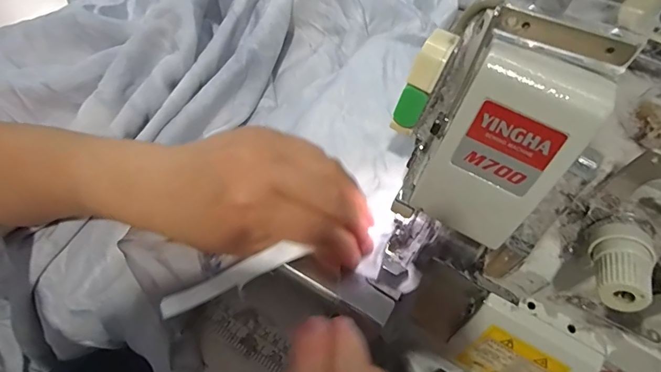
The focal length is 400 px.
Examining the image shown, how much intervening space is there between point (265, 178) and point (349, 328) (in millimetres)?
90

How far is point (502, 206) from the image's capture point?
0.570 ft

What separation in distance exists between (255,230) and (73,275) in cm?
22.9

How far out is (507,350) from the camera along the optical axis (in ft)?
0.83

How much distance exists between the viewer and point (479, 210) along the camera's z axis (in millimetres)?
182

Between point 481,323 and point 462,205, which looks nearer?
point 462,205

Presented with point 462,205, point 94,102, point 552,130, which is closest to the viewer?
point 552,130

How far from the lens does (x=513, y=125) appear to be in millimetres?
153

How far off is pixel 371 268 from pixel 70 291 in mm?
261

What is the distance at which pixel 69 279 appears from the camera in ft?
1.12

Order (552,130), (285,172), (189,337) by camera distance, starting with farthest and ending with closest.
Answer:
(189,337), (285,172), (552,130)

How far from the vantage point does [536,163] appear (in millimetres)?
155

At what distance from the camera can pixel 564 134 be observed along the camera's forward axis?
0.479ft

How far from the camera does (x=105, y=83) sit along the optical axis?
1.204ft

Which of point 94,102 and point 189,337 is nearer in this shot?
point 189,337

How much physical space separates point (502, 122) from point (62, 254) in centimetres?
36.0

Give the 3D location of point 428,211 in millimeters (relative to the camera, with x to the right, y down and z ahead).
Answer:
(49, 13, 200)

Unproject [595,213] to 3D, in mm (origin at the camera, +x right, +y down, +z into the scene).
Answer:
(116, 12, 177)

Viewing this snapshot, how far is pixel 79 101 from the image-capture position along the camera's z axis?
0.38m

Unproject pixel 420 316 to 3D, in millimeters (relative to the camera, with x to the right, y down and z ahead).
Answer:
(63, 90, 278)

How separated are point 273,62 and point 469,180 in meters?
0.27

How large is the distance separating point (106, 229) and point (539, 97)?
1.102 ft

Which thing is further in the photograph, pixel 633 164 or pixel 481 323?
pixel 481 323
